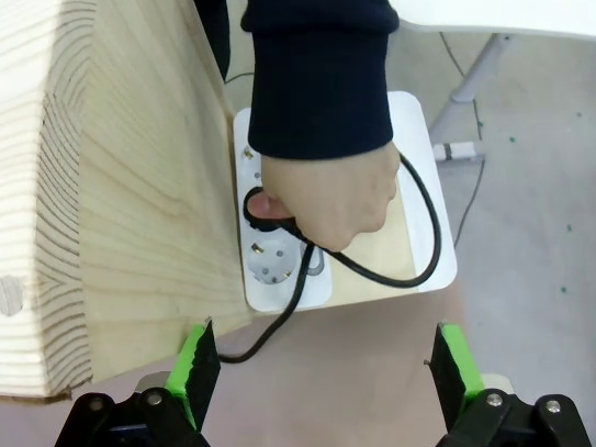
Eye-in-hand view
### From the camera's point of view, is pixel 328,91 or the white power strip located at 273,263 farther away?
white power strip located at 273,263

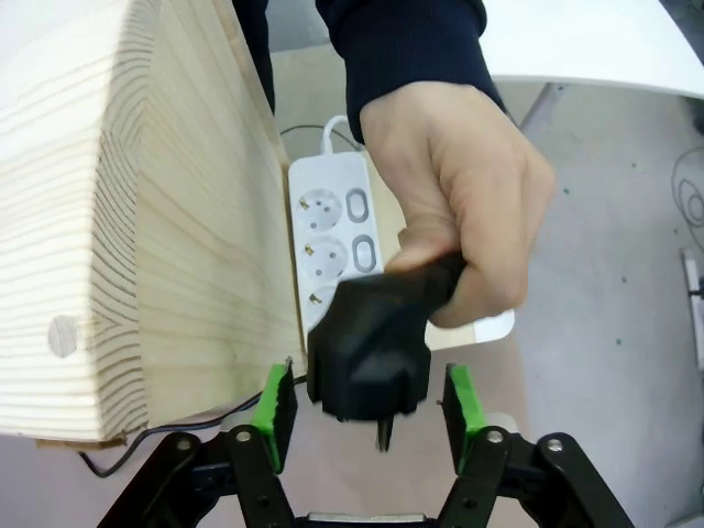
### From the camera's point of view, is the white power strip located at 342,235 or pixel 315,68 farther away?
pixel 315,68

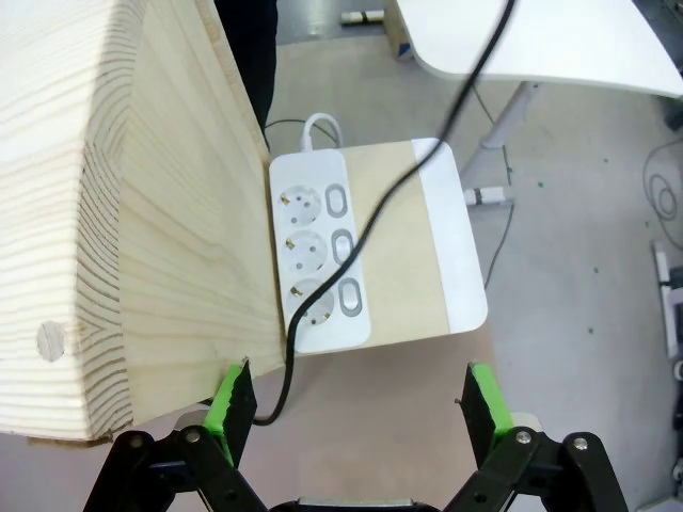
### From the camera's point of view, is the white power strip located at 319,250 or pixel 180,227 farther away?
white power strip located at 319,250

